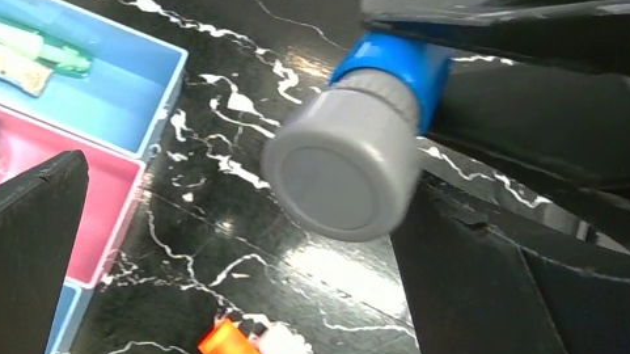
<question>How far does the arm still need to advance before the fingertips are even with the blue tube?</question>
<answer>0.9 cm</answer>
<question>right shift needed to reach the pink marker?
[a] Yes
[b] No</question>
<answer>a</answer>
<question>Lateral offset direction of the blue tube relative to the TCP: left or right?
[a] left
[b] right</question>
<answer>b</answer>
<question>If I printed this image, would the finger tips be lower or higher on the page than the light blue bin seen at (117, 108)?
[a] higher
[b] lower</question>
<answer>b</answer>
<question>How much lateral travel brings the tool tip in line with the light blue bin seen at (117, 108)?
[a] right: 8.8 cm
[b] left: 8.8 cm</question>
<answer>b</answer>
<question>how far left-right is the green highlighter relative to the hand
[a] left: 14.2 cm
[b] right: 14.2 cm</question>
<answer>a</answer>
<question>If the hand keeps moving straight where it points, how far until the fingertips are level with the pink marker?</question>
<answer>1.2 cm</answer>
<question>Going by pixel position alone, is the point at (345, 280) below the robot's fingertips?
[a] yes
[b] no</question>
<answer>a</answer>
